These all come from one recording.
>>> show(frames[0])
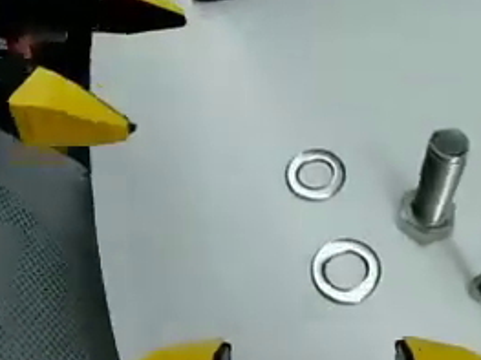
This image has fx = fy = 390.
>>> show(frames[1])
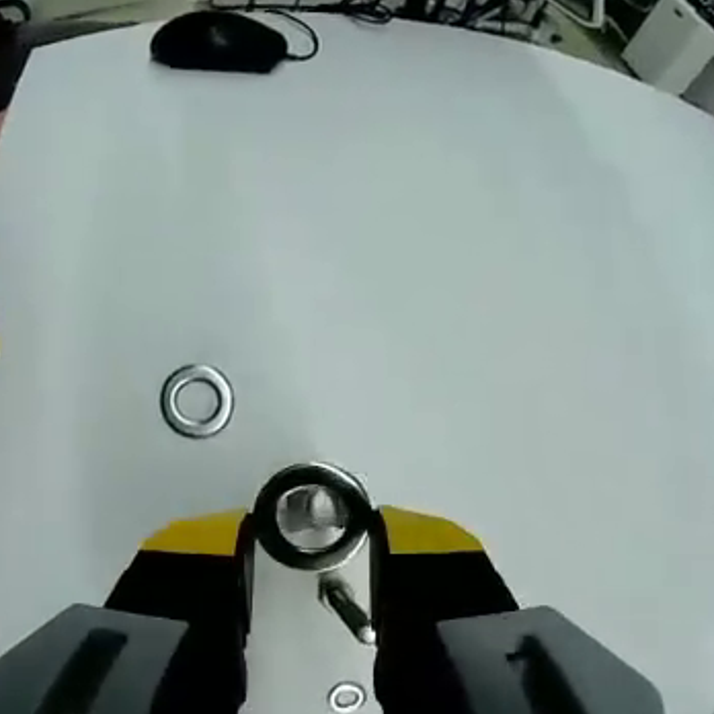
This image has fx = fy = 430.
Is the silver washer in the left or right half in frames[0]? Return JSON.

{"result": "right"}

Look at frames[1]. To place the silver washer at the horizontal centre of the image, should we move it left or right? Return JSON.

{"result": "right"}

